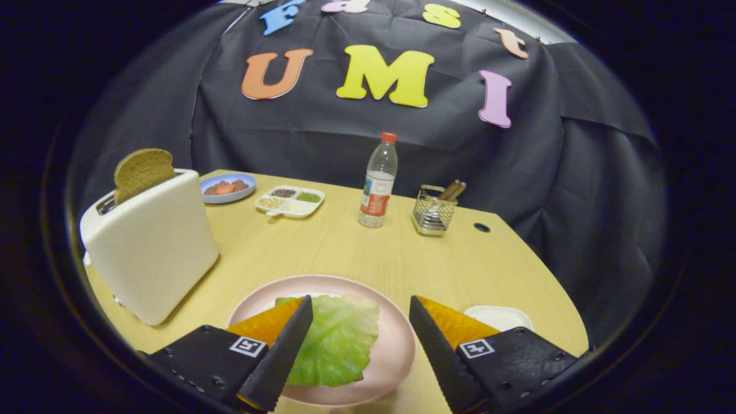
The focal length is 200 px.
1. i need the depth for the leafy greens at x=337, y=340
[millimeters] Just the number.
158
2. i need the depth for the wooden table at x=352, y=245
[millimeters] Just the number.
384
3. i need the depth for the pink plate at x=395, y=351
[millimeters] Just the number.
162
4. i need the depth for the blue dish at x=228, y=188
[millimeters] Just the number.
476
5. i need the depth for the white divided tray at x=289, y=201
[millimeters] Just the number.
478
6. i need the depth for the spot at x=457, y=198
[millimeters] Just the number.
840
7. Need depth of the spot at x=237, y=103 from the camera. [millimeters] Just the number.
627
8. So how far away from us is the spot at x=452, y=344 in this picture, in millimeters? Just the number.
70
